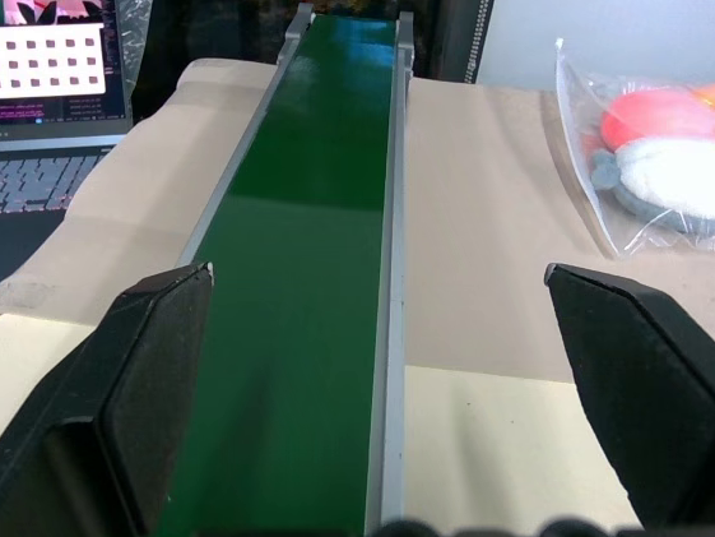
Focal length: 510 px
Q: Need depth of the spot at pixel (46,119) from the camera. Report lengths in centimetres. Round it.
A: Roughly 54 cm.
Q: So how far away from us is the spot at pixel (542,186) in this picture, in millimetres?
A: Roughly 396 mm.
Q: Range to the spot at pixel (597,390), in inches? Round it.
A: Roughly 3 in.
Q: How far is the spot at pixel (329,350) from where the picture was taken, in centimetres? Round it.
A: Roughly 17 cm.
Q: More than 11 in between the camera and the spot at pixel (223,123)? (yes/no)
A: Yes.
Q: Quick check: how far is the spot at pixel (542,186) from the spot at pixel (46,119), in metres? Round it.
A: Roughly 0.53 m.
